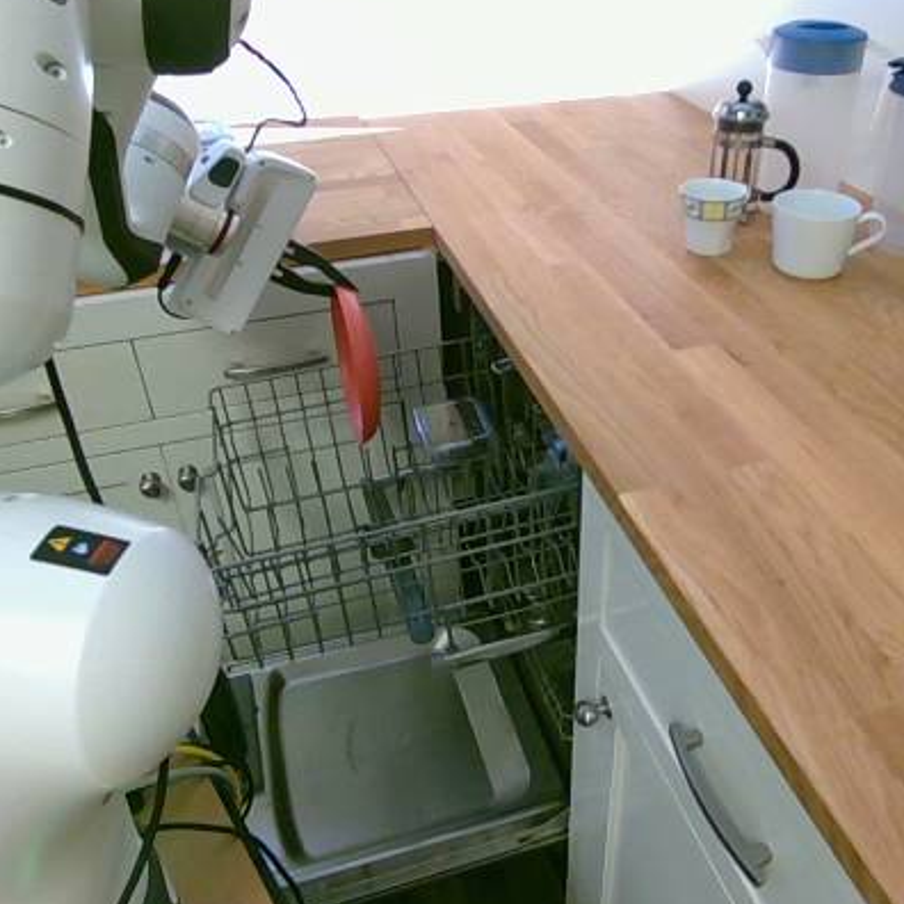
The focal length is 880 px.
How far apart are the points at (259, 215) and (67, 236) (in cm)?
23.9
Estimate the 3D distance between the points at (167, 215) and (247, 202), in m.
0.147
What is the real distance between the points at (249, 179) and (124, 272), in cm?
19.9
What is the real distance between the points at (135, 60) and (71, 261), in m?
0.219
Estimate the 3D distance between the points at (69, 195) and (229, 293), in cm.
28.8
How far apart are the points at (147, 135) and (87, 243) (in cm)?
11.3
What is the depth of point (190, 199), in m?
0.879
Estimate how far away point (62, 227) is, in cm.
71.2
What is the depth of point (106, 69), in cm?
59.2
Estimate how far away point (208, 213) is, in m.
0.891
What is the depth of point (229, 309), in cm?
96.2
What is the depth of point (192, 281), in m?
0.933
